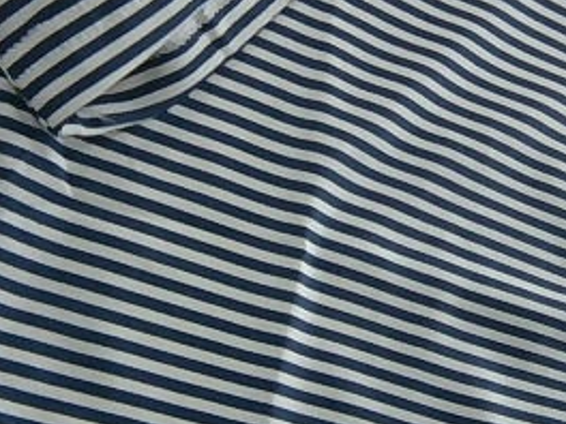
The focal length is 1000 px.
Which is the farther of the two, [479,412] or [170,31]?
[479,412]

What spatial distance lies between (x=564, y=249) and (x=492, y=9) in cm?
8.2

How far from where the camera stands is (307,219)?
283mm

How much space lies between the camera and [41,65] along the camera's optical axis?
258mm

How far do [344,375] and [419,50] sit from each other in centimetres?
10.4

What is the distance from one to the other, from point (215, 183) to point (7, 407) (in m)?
0.08

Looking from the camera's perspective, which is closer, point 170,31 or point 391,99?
point 170,31

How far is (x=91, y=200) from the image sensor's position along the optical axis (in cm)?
26.1

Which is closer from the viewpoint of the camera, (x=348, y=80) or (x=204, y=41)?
(x=204, y=41)

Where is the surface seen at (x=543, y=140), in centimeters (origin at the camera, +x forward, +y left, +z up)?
(32.3, -8.6, 2.4)

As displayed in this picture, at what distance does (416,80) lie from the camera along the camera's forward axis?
12.06 inches

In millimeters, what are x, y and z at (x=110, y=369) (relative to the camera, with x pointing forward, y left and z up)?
(257, 43, -40)

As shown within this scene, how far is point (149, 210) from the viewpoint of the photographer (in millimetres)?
266

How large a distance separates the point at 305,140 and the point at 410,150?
3.6 centimetres

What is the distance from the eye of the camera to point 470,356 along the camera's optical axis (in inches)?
11.67

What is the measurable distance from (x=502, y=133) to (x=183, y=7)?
0.11 meters

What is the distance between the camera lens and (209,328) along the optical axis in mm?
268

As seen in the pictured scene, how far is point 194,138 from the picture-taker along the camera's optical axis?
0.27 metres

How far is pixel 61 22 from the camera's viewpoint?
26.1cm

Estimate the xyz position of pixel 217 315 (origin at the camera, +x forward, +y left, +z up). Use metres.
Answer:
(0.269, 0.017, -0.028)

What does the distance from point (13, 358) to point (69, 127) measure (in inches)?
2.30
